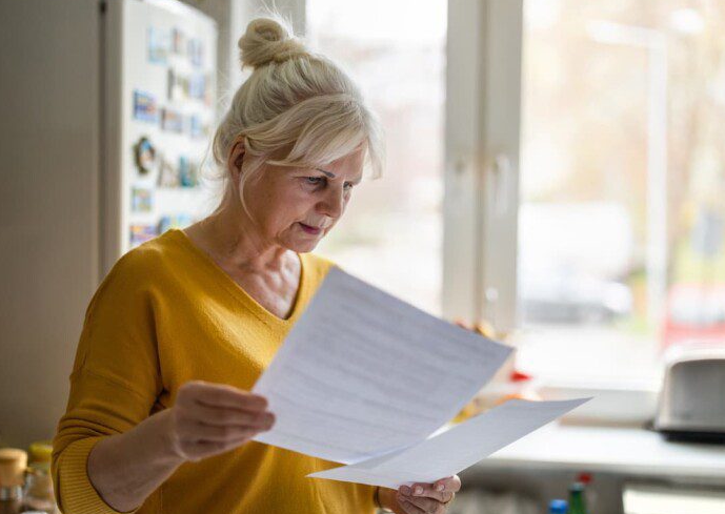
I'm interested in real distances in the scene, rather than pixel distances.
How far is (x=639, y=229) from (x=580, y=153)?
248 millimetres

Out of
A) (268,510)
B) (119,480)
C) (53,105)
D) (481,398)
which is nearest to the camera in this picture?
(119,480)

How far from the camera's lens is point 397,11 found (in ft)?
7.77

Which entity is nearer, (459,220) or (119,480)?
(119,480)

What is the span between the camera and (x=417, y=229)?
2.43 m

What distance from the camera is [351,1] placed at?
2375 millimetres

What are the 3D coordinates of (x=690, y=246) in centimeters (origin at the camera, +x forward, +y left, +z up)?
(235, -84, 3)

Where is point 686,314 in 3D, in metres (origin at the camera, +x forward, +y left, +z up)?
(2.38, -0.84, -0.15)

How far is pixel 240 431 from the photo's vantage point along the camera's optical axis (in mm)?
798

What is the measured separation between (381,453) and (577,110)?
164 cm

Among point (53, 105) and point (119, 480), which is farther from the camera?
point (53, 105)

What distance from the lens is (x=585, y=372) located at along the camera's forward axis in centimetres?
242

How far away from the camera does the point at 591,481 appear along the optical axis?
2.17m

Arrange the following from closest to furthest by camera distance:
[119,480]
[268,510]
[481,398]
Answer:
[119,480] → [268,510] → [481,398]

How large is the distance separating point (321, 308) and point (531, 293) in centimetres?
170

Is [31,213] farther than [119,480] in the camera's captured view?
Yes

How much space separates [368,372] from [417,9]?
1704 mm

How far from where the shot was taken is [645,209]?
7.78ft

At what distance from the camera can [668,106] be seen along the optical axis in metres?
2.34

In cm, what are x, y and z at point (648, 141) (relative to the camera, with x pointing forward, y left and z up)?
(235, -73, 30)

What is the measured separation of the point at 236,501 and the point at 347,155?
1.46ft

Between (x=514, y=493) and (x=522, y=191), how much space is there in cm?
76

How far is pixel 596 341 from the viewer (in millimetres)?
2418
